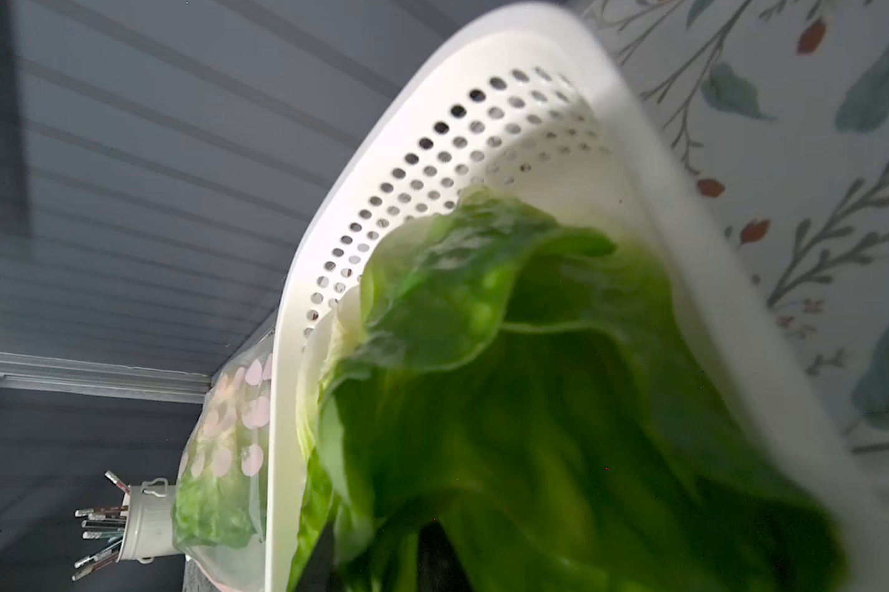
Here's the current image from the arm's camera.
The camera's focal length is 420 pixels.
> Checking alignment with the white perforated basket at (453, 92): does the arm go left or right?
Right
> How far is the white perforated basket at (453, 92) from the tool's pointing line, up or down, in the wrist camera image (centimetres)?
Up by 8.3 cm
> What is the distance between the camera and the white perforated basket at (453, 92) (centimetres)?
About 18.0 cm
